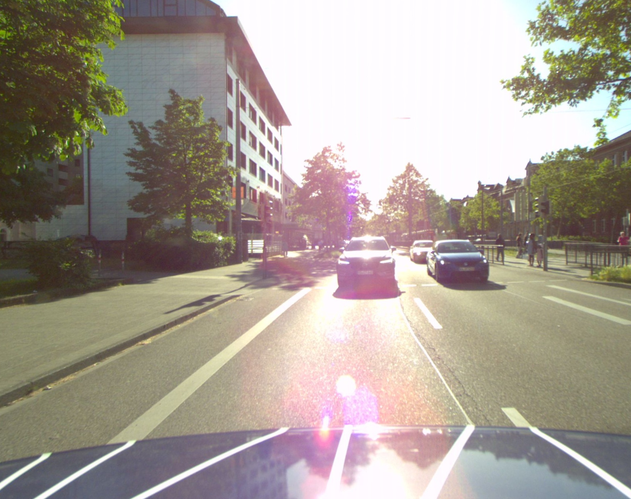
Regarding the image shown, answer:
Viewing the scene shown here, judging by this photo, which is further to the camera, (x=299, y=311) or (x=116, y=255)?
(x=116, y=255)

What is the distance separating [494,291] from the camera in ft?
34.2

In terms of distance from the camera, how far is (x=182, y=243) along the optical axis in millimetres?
18366

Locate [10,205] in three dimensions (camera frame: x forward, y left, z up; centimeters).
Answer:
(2045, 1577, 231)

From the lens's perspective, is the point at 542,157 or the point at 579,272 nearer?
the point at 579,272

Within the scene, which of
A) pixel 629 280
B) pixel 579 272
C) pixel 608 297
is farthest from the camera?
pixel 579 272

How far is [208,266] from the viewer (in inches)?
785

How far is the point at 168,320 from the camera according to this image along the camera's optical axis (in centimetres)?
765

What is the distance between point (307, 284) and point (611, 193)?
137ft

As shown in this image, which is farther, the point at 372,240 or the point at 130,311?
the point at 372,240

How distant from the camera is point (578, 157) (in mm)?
46795

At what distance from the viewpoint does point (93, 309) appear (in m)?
8.95

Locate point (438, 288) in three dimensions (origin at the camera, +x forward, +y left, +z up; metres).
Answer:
(11.39, -4.03, -1.28)

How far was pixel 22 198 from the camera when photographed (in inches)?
862

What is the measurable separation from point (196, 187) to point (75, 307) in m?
11.2

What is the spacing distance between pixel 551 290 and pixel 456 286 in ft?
9.05

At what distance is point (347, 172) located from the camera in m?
35.6

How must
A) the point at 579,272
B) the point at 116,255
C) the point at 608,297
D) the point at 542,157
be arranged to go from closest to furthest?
the point at 608,297 → the point at 579,272 → the point at 116,255 → the point at 542,157

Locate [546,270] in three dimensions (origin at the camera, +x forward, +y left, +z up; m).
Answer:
(13.74, -9.36, -0.86)

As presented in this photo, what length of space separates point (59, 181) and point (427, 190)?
72.8 metres

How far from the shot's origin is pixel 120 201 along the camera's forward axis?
33.2m

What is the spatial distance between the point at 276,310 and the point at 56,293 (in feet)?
19.3

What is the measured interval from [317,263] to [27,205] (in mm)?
16926
